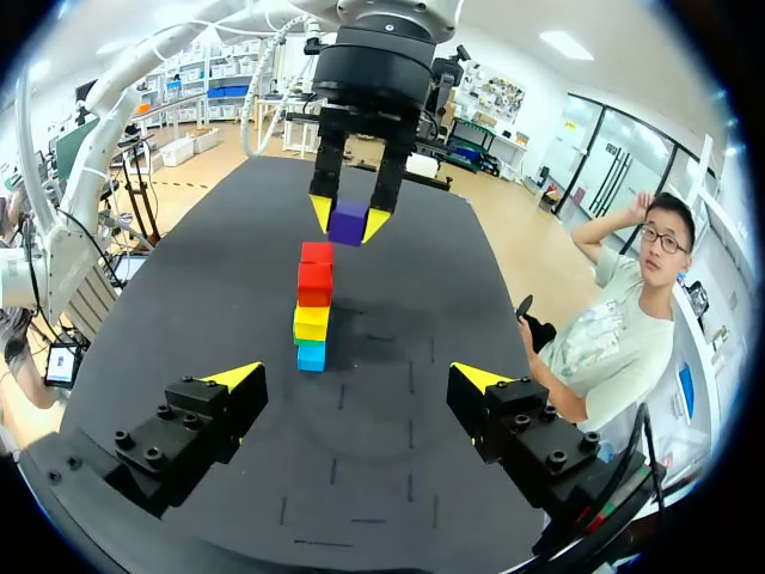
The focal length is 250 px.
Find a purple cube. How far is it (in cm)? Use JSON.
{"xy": [349, 215], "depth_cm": 21.9}
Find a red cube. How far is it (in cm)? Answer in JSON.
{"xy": [314, 275], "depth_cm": 22.4}
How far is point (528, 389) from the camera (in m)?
0.064
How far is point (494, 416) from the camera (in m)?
0.062
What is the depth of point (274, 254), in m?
0.394
